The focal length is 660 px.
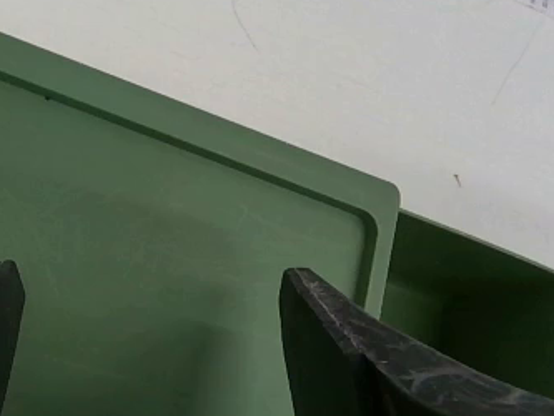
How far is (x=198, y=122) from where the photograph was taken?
0.560 ft

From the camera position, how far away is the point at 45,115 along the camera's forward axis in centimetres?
15.5

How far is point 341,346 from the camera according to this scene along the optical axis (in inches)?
3.86

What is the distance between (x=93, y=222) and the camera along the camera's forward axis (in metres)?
0.15

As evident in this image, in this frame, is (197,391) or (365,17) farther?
(365,17)

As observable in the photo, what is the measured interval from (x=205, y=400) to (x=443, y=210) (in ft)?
1.16

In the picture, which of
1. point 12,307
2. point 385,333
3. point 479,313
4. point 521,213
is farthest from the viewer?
point 521,213

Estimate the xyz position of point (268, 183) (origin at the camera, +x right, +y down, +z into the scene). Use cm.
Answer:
(-0.3, -0.7, 17.8)

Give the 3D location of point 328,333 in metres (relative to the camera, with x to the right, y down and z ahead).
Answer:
(0.008, 0.020, 0.105)

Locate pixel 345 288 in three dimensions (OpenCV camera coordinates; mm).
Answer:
(18, 22, 183)

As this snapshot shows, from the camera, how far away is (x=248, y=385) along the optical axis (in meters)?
0.17

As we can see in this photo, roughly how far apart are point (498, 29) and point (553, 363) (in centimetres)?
38.4

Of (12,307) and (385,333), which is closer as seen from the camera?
(385,333)

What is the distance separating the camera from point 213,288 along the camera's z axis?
16.6cm

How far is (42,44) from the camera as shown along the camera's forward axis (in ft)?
1.25

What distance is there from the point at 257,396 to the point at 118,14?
0.31 m

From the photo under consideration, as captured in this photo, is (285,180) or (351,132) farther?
(351,132)

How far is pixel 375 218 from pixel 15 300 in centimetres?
9.9

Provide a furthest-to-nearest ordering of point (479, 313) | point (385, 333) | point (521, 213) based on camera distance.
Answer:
point (521, 213)
point (479, 313)
point (385, 333)

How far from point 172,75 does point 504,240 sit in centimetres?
26.9

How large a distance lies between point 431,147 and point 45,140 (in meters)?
0.38

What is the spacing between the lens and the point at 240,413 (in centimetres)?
16.2

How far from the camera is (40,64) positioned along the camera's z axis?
15.5 centimetres
